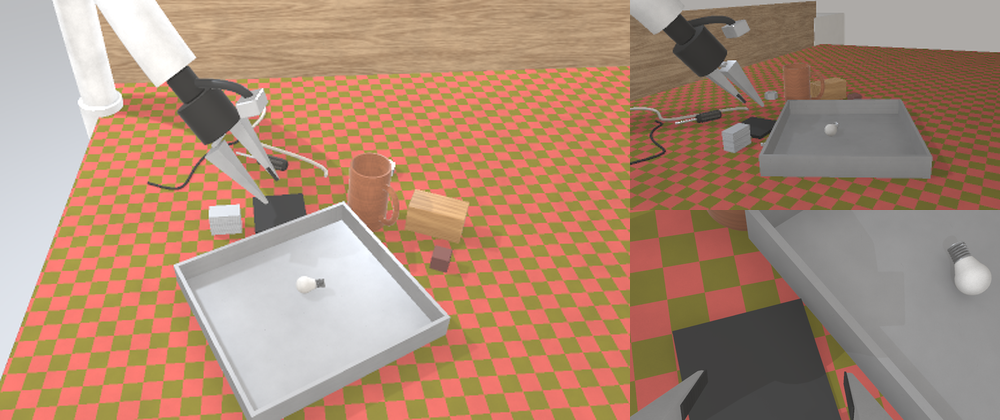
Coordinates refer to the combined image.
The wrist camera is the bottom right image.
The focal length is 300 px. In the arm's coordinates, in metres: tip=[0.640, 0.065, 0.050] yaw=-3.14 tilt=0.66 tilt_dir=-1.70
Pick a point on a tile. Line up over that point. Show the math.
Tile: pixel (757, 366)
Where the gripper would land, going straight down: (775, 387)
Offset right in the image: about -0.013 m
Offset up in the image: about 0.013 m
Image right, in the arm's axes = (cos(yaw), sin(yaw)) = (cos(-3.14), sin(-3.14)) = (-1.000, -0.002)
Image up, in the arm's axes = (-sin(yaw), cos(yaw)) = (0.002, -1.000)
Move = offset right * image right + offset up * image up = -0.013 * (-1.000, -0.002) + 0.013 * (0.002, -1.000) = (0.013, -0.013) m
Goal = tip + move = (0.640, 0.065) + (0.013, -0.013) = (0.653, 0.052) m
Length of the move = sqrt(0.013^2 + (-0.013)^2) = 0.018 m
Lined up before the move (within 0.02 m)? 0.018 < 0.02, so yes
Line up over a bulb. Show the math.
Bulb: pixel (968, 271)
Where the gripper would land, going straight down: (775, 387)
Offset right in the image: about 0.136 m
Offset up in the image: about 0.085 m
Image right, in the arm's axes = (cos(yaw), sin(yaw)) = (cos(-3.14), sin(-3.14)) = (-1.000, -0.002)
Image up, in the arm's axes = (-sin(yaw), cos(yaw)) = (0.002, -1.000)
Move = offset right * image right + offset up * image up = 0.136 * (-1.000, -0.002) + 0.085 * (0.002, -1.000) = (-0.136, -0.085) m
Goal = tip + move = (0.640, 0.065) + (-0.136, -0.085) = (0.504, -0.020) m
Length of the move = sqrt((-0.136)^2 + (-0.085)^2) = 0.160 m
Lined up before the move (within 0.02 m)? 0.160 >= 0.02, so no
